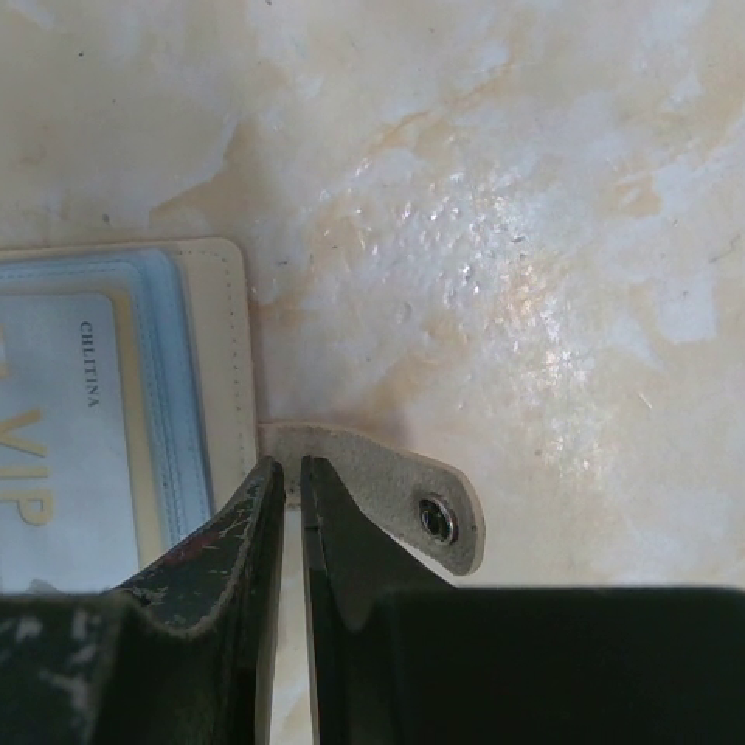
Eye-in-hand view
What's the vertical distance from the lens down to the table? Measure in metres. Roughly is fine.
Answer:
0.14 meters
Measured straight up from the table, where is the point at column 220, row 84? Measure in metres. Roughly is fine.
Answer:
0.00 meters
